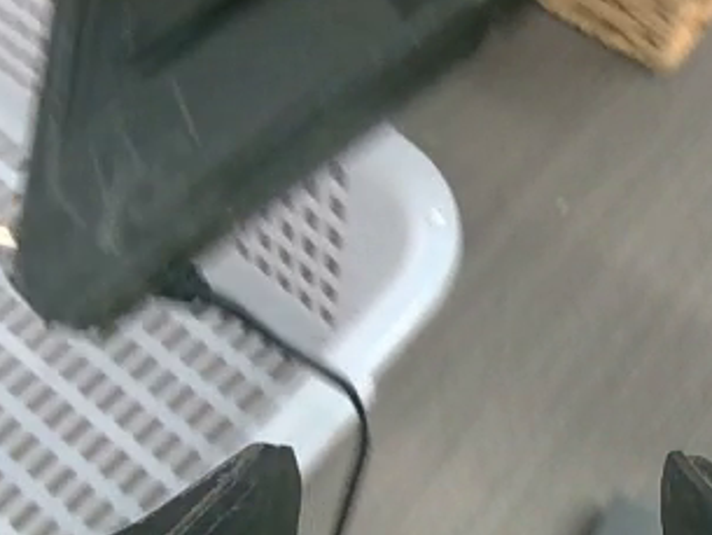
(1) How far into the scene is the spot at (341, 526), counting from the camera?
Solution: 32 cm
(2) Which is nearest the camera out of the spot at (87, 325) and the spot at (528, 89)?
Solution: the spot at (87, 325)
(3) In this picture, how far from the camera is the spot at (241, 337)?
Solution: 35 cm
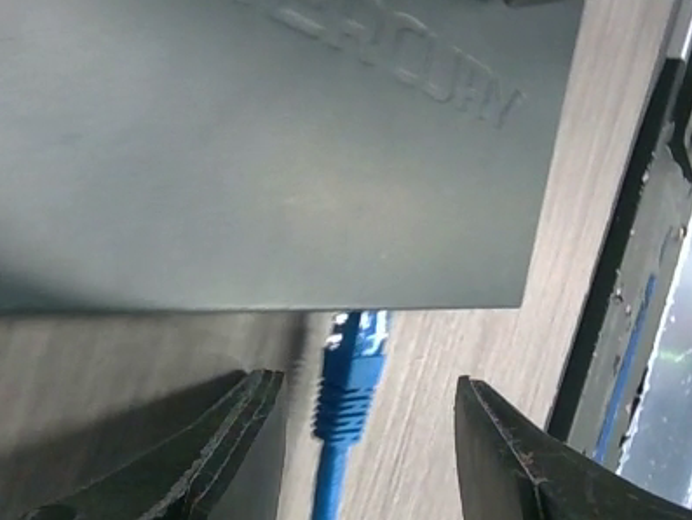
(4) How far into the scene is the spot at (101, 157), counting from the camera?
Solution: 9 cm
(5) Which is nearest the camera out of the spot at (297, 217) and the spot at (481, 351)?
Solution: the spot at (297, 217)
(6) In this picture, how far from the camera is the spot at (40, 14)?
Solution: 8 cm
